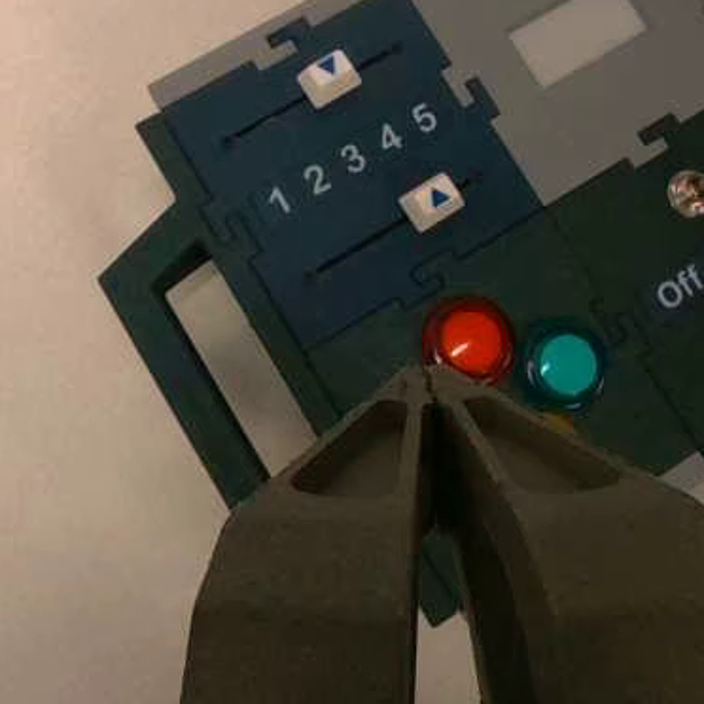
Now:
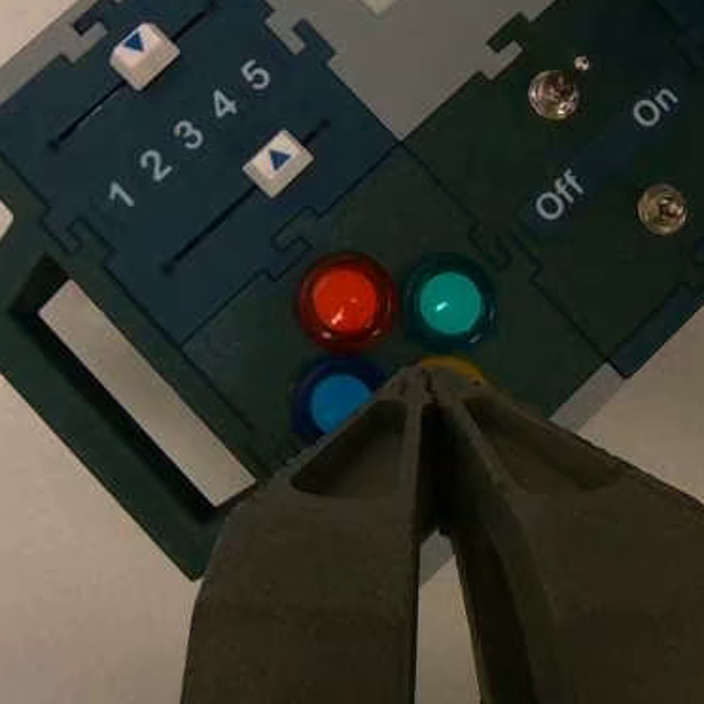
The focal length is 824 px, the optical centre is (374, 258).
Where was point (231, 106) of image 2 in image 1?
[397, 141]
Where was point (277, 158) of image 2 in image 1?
[437, 196]
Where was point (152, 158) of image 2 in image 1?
[315, 172]
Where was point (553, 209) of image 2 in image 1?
[672, 297]
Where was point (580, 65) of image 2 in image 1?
out of view
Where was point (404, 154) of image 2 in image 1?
[545, 218]
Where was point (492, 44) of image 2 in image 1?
[643, 136]
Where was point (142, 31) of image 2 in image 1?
[337, 56]
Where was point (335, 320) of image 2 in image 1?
[456, 359]
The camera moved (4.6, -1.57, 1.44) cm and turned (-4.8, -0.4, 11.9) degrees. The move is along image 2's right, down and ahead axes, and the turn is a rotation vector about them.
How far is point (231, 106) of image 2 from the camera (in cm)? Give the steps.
Match in image 1: (397, 141)
Lens distortion: small
Without the rotation = (397, 141) rotated by (4.8, 0.4, -11.9) degrees = (371, 67)
Parallax in x = 371 − 231 = 140 px
Pixels from centre = 371 − 374 = -3 px
Depth = (focal length × move right − pixels from centre × move ahead) / parallax = (824 × 4.6 − (-3) × 1.44) / 140 = (3790.4 − (-4.32)) / 140 = 3794.72 / 140 = 27.1 cm
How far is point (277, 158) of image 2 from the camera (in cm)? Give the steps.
Match in image 1: (437, 196)
Lens distortion: small
Without the rotation = (437, 196) rotated by (4.8, 0.4, -11.9) degrees = (422, 114)
Parallax in x = 422 − 277 = 145 px
Pixels from centre = 422 − 374 = 48 px
Depth = (focal length × move right − pixels from centre × move ahead) / parallax = (824 × 4.6 − 48 × 1.44) / 145 = (3790.4 − 69.12) / 145 = 3721.28 / 145 = 25.7 cm
